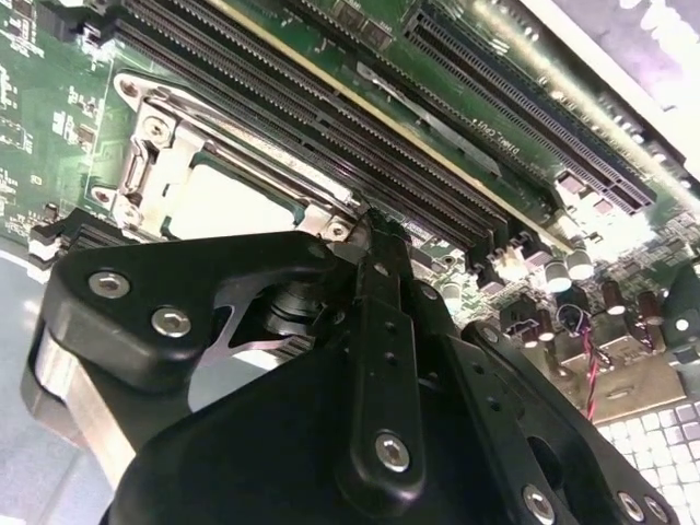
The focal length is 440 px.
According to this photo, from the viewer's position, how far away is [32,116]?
14.9cm

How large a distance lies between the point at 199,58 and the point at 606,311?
17.5cm

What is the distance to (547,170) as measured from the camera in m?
0.14

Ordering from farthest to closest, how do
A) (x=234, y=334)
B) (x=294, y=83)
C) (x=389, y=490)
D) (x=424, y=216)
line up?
(x=424, y=216), (x=294, y=83), (x=234, y=334), (x=389, y=490)

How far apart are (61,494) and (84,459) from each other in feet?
0.04

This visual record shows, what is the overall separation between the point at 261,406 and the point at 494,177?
83mm

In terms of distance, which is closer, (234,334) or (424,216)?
(234,334)

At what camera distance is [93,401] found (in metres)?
0.07

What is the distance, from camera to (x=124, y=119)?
14.4 centimetres

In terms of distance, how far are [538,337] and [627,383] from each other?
1.49 inches

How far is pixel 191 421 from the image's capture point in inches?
2.41

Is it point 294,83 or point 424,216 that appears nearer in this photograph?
point 294,83

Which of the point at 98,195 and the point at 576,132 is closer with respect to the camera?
the point at 576,132

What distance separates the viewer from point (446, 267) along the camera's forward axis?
17.4cm

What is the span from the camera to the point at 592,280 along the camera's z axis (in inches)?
6.55

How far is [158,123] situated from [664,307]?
7.64 inches

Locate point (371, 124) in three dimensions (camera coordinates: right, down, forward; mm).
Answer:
(7, -41, 129)

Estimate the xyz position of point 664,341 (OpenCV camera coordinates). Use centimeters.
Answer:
(12.1, 3.1, 16.4)

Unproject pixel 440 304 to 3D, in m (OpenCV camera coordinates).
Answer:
(0.025, 0.012, 0.119)

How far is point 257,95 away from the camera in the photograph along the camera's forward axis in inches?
5.06

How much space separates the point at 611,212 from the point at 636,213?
0.53 inches

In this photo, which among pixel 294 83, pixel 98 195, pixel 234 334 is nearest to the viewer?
pixel 234 334

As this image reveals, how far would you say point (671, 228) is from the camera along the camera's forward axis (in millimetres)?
144
